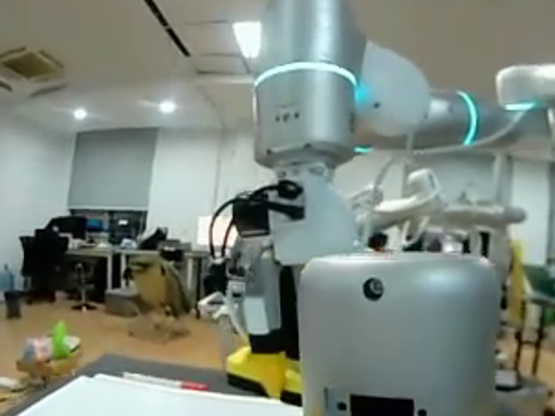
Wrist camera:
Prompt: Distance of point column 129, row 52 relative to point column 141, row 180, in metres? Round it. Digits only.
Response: 2.1

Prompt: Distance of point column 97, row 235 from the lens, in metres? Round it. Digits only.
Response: 5.2

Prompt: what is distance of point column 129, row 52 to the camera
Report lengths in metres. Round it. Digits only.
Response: 3.4

